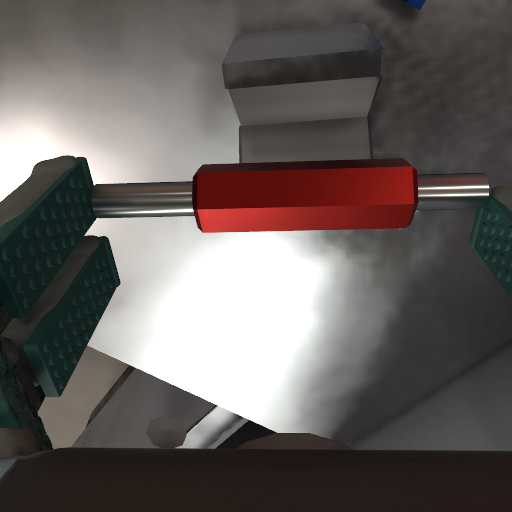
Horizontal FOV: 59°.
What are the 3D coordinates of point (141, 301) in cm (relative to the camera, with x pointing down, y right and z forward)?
(2.3, -5.8, 23.2)

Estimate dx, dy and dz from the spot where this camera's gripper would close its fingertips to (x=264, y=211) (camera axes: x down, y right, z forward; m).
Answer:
(-0.004, -0.006, -0.010)

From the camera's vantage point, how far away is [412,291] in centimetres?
21.9

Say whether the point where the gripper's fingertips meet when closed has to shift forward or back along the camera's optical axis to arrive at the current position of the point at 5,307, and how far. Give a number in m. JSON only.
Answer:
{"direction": "back", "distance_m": 0.036}

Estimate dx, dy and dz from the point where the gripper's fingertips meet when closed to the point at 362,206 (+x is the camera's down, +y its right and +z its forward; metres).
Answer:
(-0.005, 0.019, -0.012)

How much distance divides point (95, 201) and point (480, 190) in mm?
105

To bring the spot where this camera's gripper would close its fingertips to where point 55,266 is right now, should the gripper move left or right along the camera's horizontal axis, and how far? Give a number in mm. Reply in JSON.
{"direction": "left", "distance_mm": 57}

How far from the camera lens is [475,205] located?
0.124 meters

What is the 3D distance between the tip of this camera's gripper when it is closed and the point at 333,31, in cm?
6.6

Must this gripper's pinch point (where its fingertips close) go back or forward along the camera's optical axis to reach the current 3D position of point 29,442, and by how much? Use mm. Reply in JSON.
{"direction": "back", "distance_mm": 73}

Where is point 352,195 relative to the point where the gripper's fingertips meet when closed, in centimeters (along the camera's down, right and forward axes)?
(-0.8, 1.7, -1.2)

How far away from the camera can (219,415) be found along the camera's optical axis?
1.725ft

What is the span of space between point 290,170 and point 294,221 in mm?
14

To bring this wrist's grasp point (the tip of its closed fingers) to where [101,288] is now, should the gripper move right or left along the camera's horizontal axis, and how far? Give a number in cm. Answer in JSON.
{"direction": "left", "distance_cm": 5.4}

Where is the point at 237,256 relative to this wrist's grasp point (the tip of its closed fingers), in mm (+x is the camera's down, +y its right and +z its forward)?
(8, -17, 80)

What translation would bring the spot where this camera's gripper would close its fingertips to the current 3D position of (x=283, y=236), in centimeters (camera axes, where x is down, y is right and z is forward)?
(-0.1, 0.4, 7.2)

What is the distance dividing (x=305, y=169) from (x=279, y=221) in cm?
1.6

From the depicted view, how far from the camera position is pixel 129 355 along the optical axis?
0.257 metres

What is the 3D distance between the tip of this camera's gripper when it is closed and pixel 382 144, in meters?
0.070

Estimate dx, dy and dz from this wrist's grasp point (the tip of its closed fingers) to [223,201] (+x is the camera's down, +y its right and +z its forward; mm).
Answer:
(-7, -17, -10)
